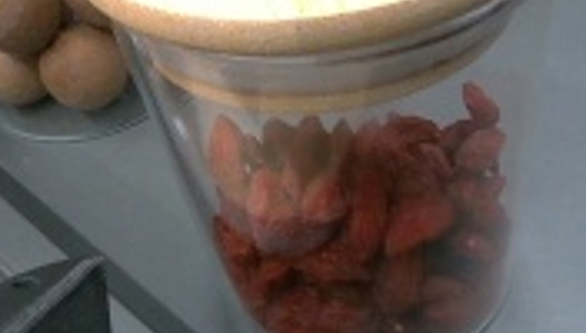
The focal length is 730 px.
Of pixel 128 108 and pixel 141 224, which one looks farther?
pixel 128 108

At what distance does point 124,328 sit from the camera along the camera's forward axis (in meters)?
0.133

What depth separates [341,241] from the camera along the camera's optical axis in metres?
0.111

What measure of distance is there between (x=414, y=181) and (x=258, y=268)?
3.4 cm

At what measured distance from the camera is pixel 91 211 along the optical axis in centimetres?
18.2

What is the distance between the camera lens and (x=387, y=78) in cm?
8.6

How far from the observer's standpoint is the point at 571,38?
19.7 centimetres

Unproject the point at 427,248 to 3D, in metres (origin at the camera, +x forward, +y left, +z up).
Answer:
(0.114, -0.022, -0.013)

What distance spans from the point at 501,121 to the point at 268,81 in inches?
1.43

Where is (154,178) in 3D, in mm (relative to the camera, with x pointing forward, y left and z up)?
(186, 34, -3)

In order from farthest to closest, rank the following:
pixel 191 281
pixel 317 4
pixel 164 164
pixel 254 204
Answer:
pixel 164 164, pixel 191 281, pixel 254 204, pixel 317 4

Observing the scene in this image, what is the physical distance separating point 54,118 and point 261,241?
4.27 inches

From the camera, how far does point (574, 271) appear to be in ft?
0.486

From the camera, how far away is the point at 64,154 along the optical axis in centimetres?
19.7

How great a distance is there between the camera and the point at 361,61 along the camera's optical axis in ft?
0.272

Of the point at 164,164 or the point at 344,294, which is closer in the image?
the point at 344,294

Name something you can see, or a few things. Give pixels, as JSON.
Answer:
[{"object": "glass jar", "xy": [361, 224]}]

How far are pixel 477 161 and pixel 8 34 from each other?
12.3 cm
